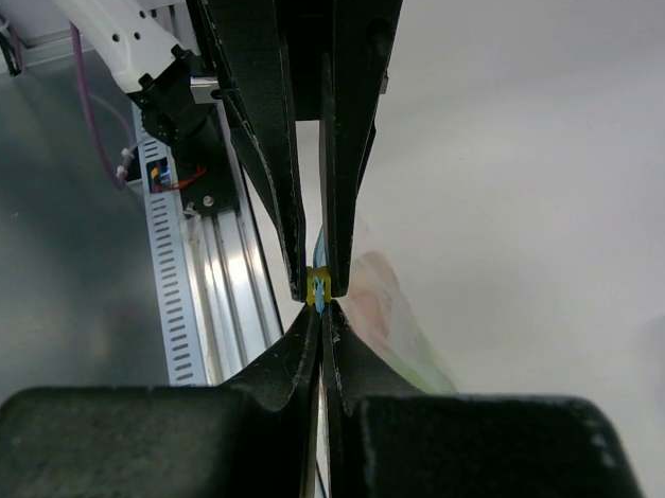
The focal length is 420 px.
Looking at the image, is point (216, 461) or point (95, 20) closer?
point (216, 461)

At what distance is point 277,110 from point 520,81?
57.0cm

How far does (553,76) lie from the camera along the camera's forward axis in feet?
1.892

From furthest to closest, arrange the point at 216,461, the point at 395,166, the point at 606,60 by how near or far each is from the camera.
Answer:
1. the point at 606,60
2. the point at 395,166
3. the point at 216,461

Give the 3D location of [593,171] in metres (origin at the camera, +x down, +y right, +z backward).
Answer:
(-0.097, 0.326, -0.515)

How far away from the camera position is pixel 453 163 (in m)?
0.531

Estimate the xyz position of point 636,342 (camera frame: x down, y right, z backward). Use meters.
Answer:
(0.099, 0.321, -0.432)

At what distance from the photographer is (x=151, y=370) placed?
0.454 m

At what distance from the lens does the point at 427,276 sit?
0.476m

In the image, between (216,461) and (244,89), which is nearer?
(216,461)

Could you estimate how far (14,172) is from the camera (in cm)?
57.2

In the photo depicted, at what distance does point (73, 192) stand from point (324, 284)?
546mm

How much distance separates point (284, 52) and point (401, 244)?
0.394 m

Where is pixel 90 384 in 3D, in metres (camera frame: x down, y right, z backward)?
(0.149, -0.267, -0.452)

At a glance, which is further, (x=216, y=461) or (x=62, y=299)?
(x=62, y=299)

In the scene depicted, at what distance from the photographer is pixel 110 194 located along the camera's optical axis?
54.8 centimetres

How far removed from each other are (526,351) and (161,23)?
71.6cm

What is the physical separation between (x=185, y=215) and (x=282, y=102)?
0.443 metres

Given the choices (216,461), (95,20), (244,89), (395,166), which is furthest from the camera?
(395,166)

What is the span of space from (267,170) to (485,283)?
396 millimetres

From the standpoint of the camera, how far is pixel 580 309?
449mm

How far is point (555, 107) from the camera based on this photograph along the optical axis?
21.87 inches

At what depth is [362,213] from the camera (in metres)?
0.512
